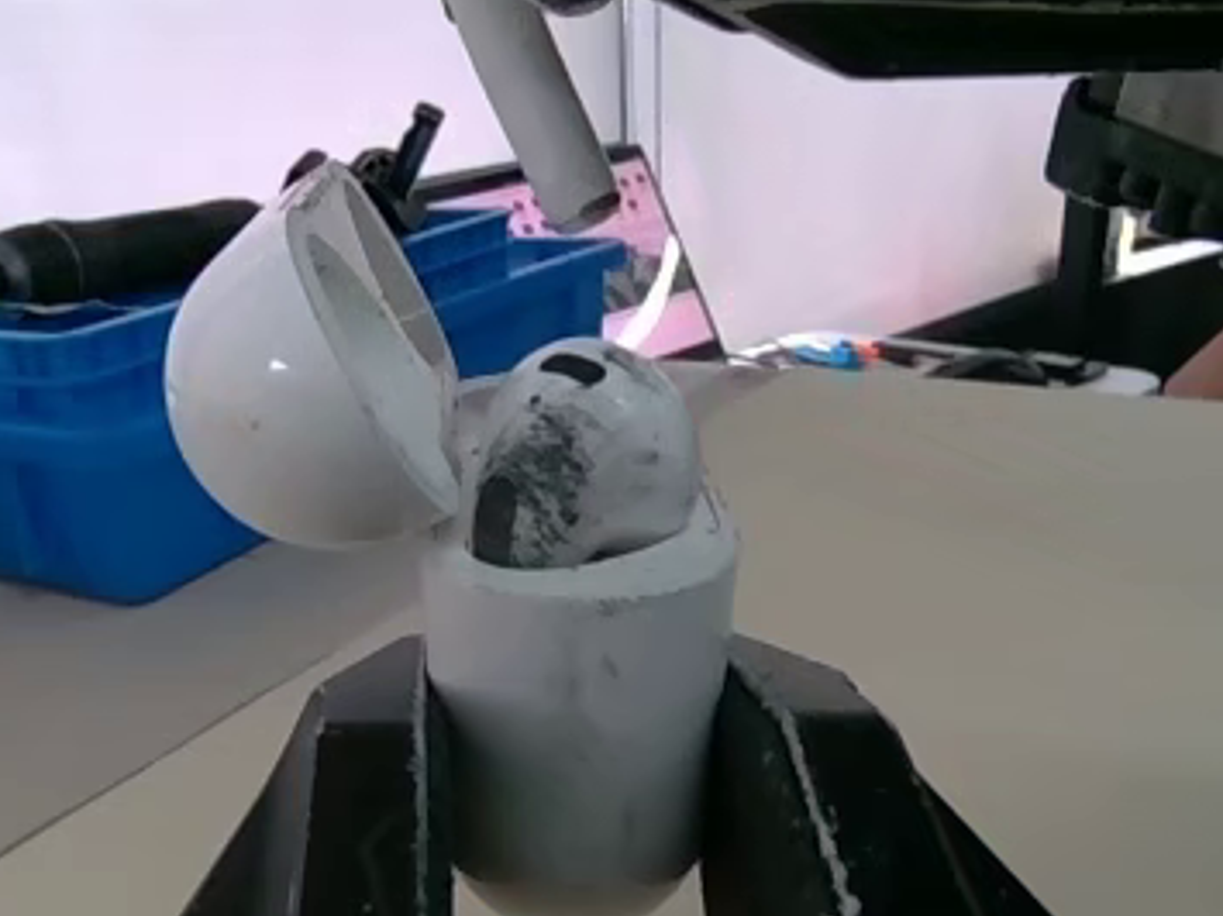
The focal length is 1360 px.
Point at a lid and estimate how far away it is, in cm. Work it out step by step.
Position in the image: (304, 356)
Opposite edges: (232, 241), (390, 535)
Size in the image = √((390 − 232)² + (535 − 241)²) = 334 px
Actual size ≈ 1.9 cm
Depth = focal length × actual size ÷ size in the image = 1360 × 1.9 ÷ 334 = 7.7 cm
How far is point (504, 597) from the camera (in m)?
0.077
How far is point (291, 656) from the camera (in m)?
0.374
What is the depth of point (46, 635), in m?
0.396
